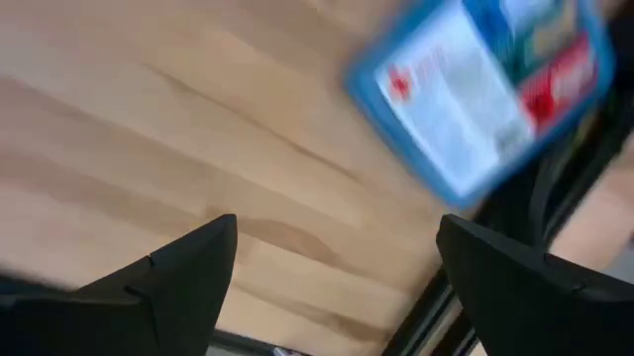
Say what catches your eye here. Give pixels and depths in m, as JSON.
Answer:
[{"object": "flat blue-and-red packet", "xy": [485, 94], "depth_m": 0.229}]

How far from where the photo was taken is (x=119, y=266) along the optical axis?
0.943ft

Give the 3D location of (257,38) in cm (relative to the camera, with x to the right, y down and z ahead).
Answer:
(-4.3, -10.5, 24.0)

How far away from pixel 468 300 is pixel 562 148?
9.86 inches

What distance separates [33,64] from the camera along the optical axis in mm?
227

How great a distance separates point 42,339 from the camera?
38 millimetres

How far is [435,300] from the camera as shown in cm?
32.2

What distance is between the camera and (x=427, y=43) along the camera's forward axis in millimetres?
213

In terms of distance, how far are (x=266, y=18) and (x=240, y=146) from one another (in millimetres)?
100

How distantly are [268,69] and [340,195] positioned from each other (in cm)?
12.3

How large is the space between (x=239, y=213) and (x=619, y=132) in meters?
0.329

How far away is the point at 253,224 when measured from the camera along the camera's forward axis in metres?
0.291

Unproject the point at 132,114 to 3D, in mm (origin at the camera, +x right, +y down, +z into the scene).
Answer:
(-141, -49, 247)

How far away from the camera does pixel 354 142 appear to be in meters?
0.276

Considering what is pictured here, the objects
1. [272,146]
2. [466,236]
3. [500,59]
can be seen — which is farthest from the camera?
[272,146]

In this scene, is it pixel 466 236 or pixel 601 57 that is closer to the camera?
pixel 466 236

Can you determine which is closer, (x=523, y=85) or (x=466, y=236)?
(x=466, y=236)

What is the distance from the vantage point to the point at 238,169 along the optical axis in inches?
10.70
